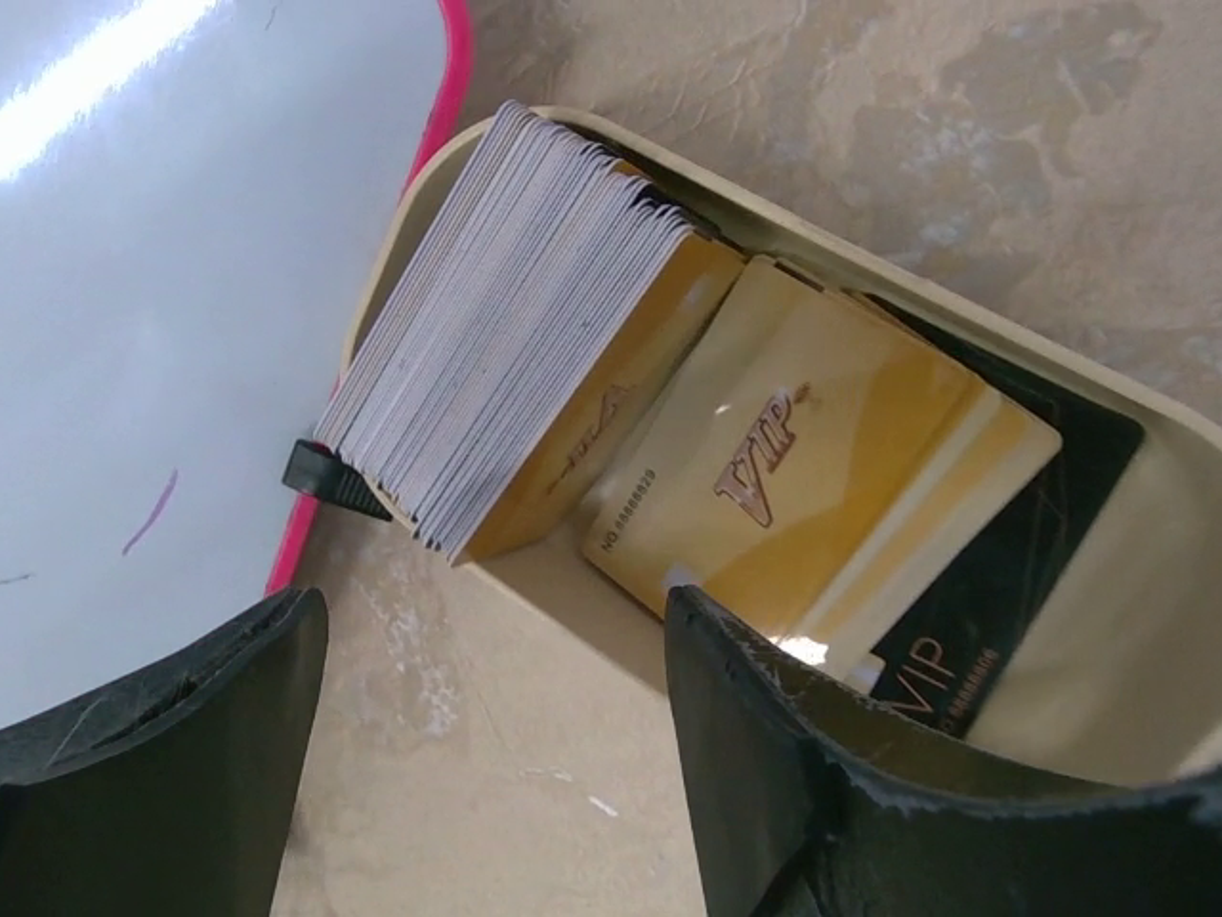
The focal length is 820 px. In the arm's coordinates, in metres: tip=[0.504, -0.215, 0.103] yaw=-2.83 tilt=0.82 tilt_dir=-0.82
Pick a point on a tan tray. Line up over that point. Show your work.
Tan tray: pixel (1156, 644)
Where the gripper would land: (616, 539)
Offset right in the image ≈ 0.116 m
Offset up in the image ≈ -0.012 m
Image right, in the arm's axes = (cos(yaw), sin(yaw)) = (cos(-2.83), sin(-2.83)) = (-0.952, -0.307)
Image up, in the arm's axes = (-sin(yaw), cos(yaw)) = (0.307, -0.952)
Move = offset right × image right + offset up × image up = 0.116 × (-0.952, -0.307) + (-0.012) × (0.307, -0.952) = (-0.114, -0.024) m
New position = tip + move = (0.504, -0.215) + (-0.114, -0.024) = (0.390, -0.239) m
Distance to move = √((-0.114)² + (-0.024)²) = 0.116 m
Lined up to begin with (within 0.02 m)? 0.116 ≥ 0.02, so no
